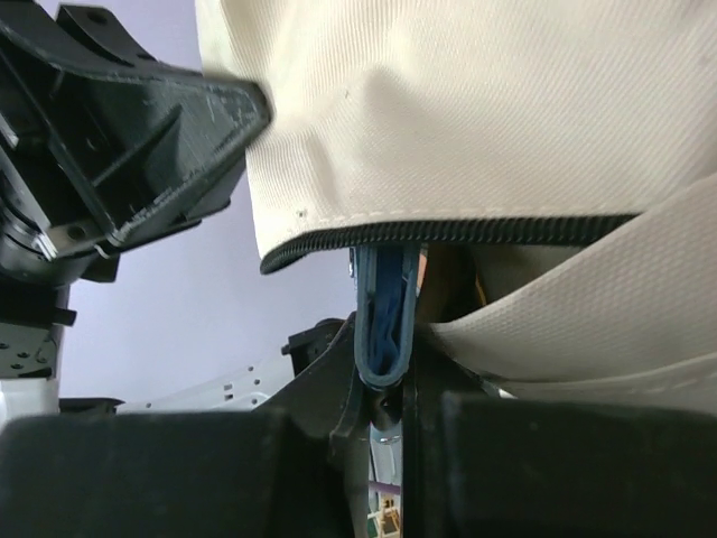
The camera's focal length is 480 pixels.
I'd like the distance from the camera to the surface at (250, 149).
6.5 in.

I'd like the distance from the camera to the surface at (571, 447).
1.2 in.

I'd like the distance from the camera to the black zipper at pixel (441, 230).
4.0 in.

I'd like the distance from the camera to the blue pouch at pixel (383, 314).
4.3 in.

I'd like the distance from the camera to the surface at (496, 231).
3.9 in.

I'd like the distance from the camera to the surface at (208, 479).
1.3 in.

